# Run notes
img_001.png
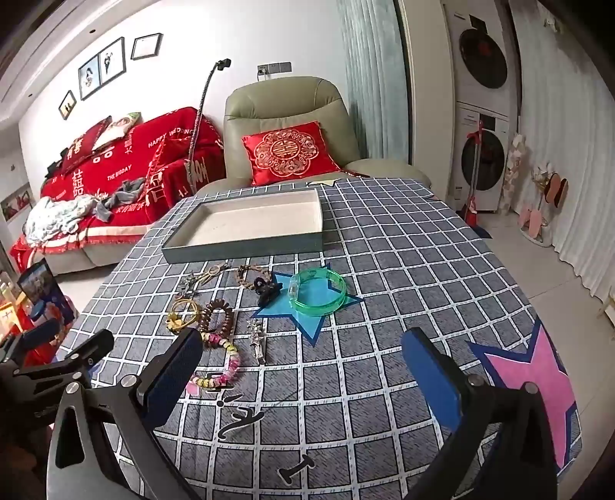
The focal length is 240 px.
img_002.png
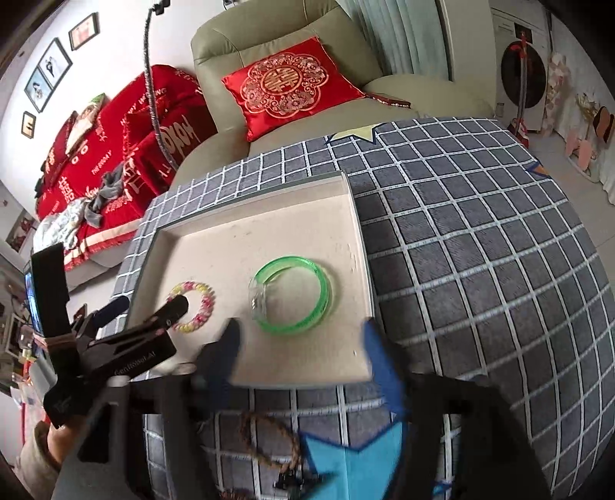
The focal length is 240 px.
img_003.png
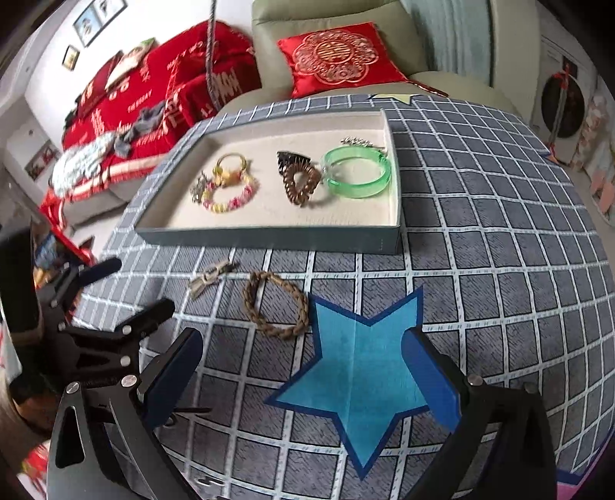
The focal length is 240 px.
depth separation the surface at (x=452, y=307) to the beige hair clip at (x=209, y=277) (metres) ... 0.063
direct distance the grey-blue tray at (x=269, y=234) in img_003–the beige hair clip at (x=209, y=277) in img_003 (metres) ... 0.072
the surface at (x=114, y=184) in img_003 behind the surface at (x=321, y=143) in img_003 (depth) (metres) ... 0.790
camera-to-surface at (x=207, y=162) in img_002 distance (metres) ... 0.602
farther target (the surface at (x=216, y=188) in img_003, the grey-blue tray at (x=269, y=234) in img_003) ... surface at (x=216, y=188) in img_003
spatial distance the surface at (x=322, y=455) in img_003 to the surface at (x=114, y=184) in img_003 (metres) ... 1.634
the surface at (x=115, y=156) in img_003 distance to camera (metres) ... 1.009
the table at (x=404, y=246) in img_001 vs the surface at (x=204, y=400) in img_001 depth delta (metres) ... 0.173
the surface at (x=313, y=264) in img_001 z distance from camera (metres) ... 0.354
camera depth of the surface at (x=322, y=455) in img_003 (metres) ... 0.117
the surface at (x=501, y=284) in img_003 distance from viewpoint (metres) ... 0.141
